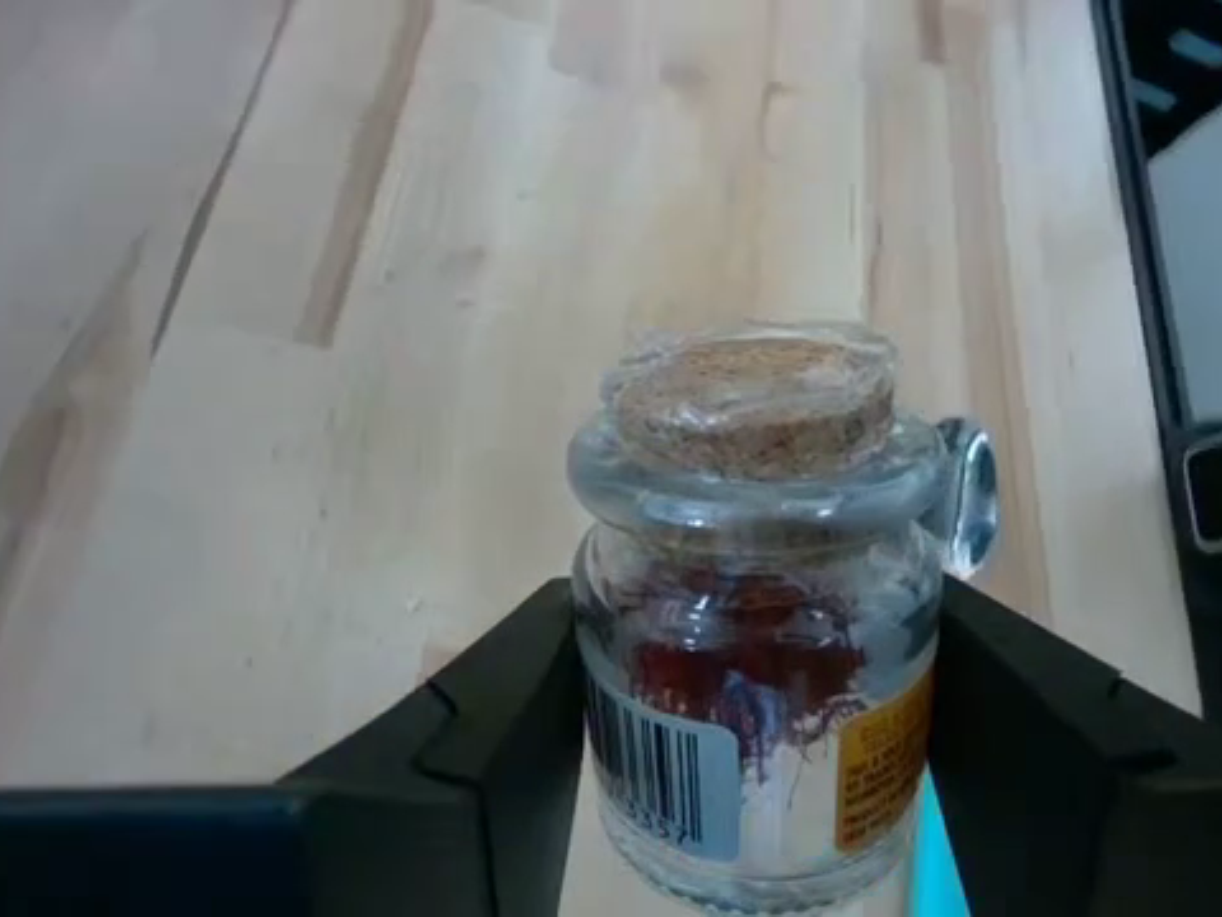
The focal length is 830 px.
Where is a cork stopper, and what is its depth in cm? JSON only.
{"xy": [752, 403], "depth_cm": 7.5}
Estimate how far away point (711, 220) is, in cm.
30.7
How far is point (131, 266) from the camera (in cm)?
23.3
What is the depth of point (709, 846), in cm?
8.1
